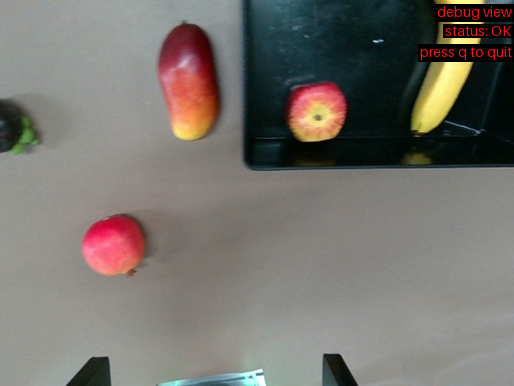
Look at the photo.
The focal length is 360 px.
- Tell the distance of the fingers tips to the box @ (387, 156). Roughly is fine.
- 327 millimeters
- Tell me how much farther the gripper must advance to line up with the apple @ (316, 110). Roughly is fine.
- 236 millimeters
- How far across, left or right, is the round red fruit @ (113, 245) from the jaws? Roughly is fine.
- left 152 millimeters
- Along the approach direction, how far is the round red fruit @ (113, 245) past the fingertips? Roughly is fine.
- 294 millimeters
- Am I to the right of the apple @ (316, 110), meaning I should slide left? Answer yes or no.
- no
